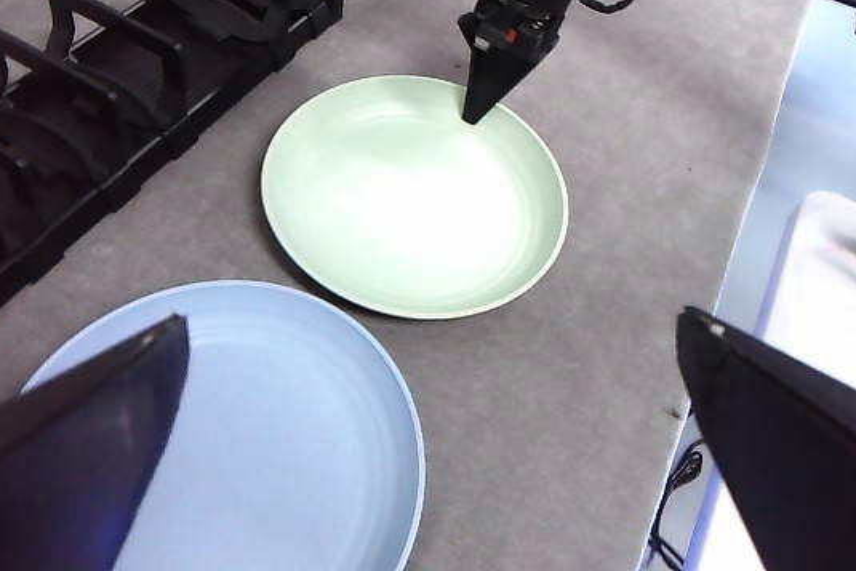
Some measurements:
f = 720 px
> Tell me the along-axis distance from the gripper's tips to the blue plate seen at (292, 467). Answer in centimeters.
around 18.1 cm
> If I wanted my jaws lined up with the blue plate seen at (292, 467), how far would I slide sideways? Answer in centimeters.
7.2 cm left
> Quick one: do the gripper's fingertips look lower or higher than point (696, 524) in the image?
higher
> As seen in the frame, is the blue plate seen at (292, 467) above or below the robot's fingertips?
below
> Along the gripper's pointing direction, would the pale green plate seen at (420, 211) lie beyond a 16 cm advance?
yes
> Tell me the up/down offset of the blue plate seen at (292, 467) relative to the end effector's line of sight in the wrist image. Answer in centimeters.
19.0 cm down
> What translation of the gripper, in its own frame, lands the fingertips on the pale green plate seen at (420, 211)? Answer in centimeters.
1.0 cm left, then 11.4 cm down, then 33.5 cm forward
